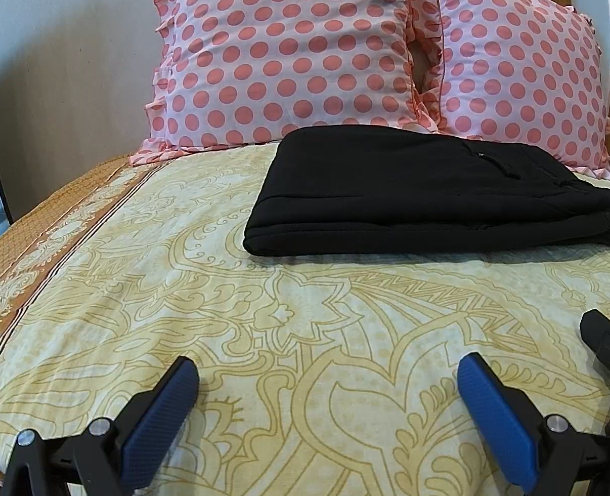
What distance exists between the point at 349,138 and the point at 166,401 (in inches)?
11.82

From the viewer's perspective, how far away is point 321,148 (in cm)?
29.0

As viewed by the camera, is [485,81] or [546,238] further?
[485,81]

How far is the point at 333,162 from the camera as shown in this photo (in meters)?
0.26

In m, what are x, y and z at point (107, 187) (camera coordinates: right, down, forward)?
(-0.286, -0.093, 0.379)

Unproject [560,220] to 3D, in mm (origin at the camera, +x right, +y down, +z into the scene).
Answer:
(181, -25, 167)

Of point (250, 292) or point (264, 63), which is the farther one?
point (264, 63)

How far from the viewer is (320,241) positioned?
6.96 inches

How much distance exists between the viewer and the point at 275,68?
416 mm

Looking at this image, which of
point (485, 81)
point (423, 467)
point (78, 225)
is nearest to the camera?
point (423, 467)

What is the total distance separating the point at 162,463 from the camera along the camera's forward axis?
0.262ft

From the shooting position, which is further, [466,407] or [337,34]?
[337,34]

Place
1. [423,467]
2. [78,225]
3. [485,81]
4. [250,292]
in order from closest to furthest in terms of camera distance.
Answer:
1. [423,467]
2. [250,292]
3. [78,225]
4. [485,81]

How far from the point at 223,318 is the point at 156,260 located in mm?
79

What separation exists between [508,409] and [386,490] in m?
0.04

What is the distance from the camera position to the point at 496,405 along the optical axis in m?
0.07

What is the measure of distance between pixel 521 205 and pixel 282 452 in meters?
0.20

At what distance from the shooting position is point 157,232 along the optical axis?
0.752ft

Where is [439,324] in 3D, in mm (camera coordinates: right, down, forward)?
(61, 34, 130)

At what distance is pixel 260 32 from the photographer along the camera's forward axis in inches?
15.80

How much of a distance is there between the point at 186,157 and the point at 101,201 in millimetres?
166

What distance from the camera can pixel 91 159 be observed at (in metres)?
0.61

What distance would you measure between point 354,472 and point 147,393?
70 millimetres
